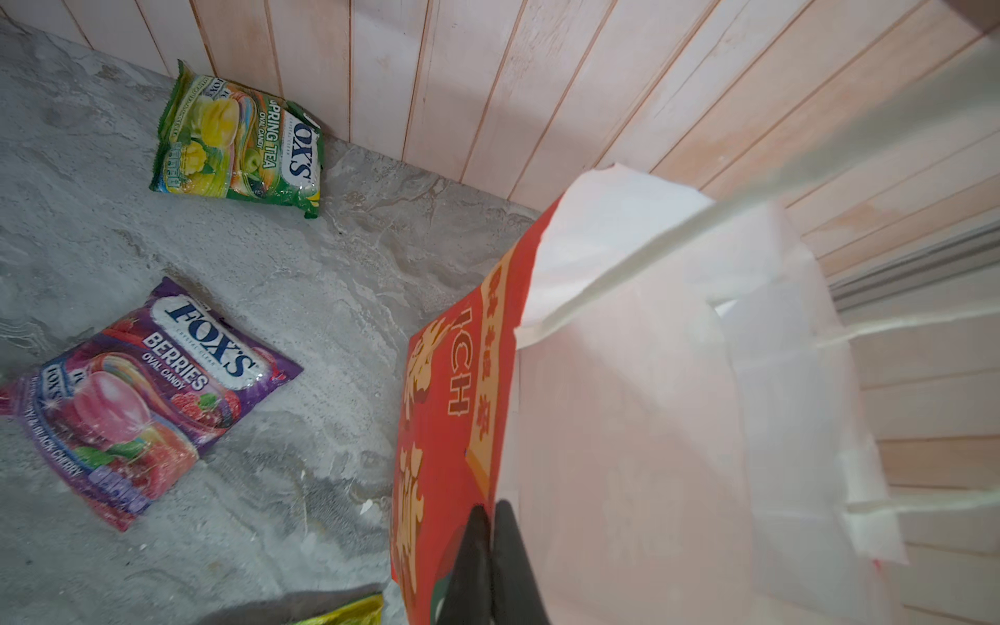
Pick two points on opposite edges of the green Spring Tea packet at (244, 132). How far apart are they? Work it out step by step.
Actual size ≈ 11.0 cm
Opposite edges: (232, 199), (252, 89)
Apparent size = sqrt((252 - 232)^2 + (199 - 89)^2) = 112 px
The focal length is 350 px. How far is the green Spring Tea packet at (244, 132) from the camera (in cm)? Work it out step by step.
Depth = focal length * actual size / apparent size = 350 * 11.0 / 112 = 34.4 cm
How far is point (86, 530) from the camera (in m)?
0.258
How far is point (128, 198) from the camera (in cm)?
33.4
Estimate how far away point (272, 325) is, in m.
0.342
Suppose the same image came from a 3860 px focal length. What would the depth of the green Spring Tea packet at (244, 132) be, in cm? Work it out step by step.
Depth = focal length * actual size / apparent size = 3860 * 11.0 / 112 = 379.1 cm
